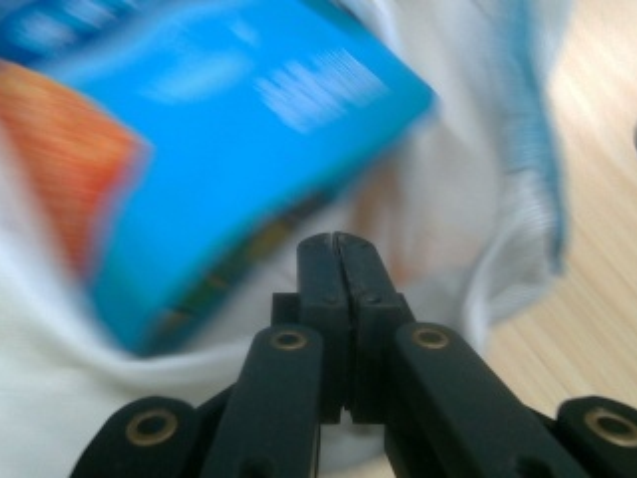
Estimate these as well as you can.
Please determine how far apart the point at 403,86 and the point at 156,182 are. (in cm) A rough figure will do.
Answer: 8
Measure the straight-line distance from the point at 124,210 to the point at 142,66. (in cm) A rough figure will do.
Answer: 5
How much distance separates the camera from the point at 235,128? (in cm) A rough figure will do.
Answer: 12
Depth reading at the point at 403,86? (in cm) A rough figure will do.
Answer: 13
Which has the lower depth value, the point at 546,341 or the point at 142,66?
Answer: point at 142,66
